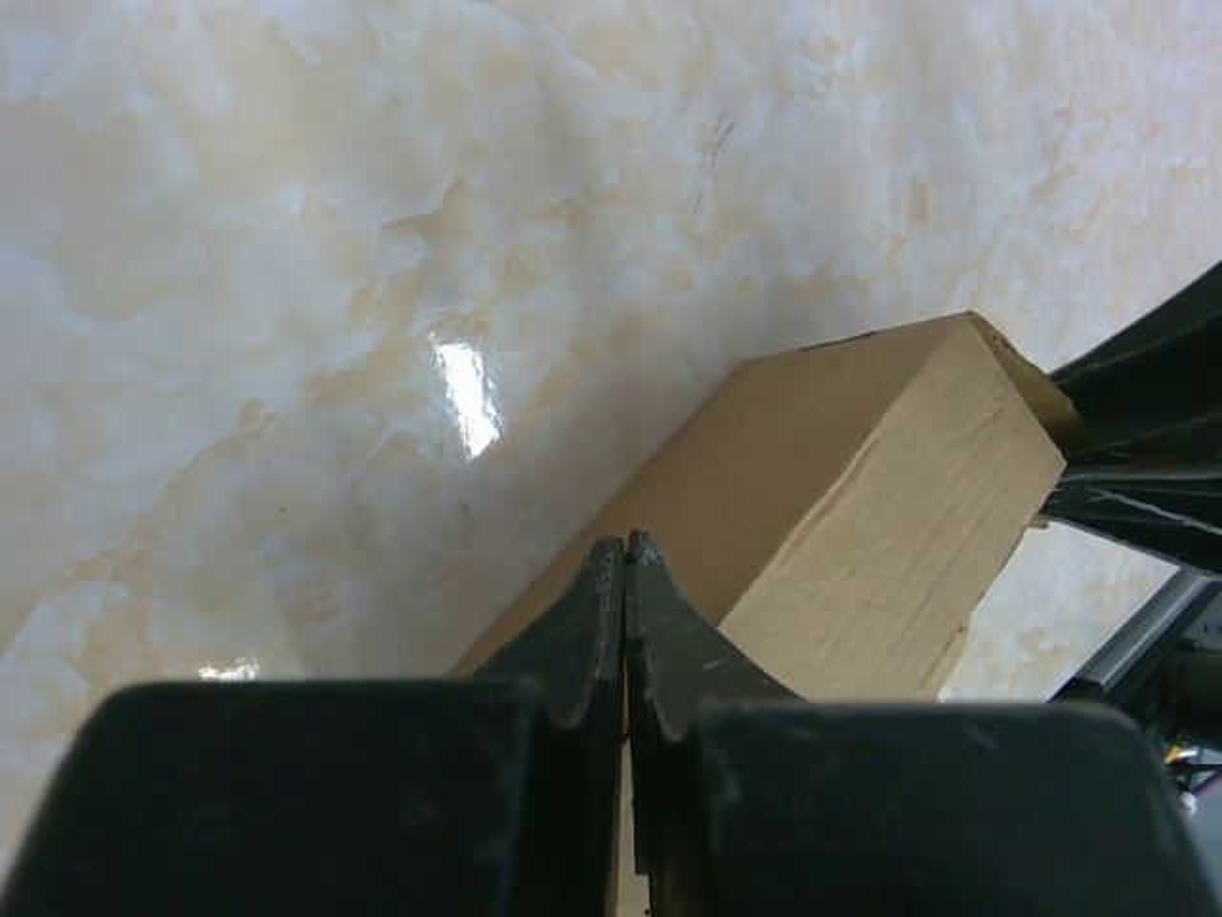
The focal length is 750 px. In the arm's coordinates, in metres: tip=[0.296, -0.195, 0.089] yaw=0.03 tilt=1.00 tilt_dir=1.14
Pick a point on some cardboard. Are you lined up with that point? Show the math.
Cardboard: pixel (842, 501)
Going straight down, the gripper lands at: (476, 525)
Offset right in the picture ~ 0.047 m
Offset up in the picture ~ 0.010 m
Picture right, in the arm's axes = (cos(yaw), sin(yaw)) = (cos(0.03), sin(0.03)) = (1.000, 0.030)
Picture up, in the arm's axes = (-sin(yaw), cos(yaw)) = (-0.030, 1.000)
Move = offset right * picture right + offset up * picture up = 0.047 * (1.000, 0.030) + 0.010 * (-0.030, 1.000) = (0.047, 0.011) m
Goal = tip + move = (0.296, -0.195) + (0.047, 0.011) = (0.343, -0.184) m
Length of the move = sqrt(0.047**2 + 0.011**2) = 0.048 m
Lined up (within 0.02 m)? 0.048 >= 0.02, so no
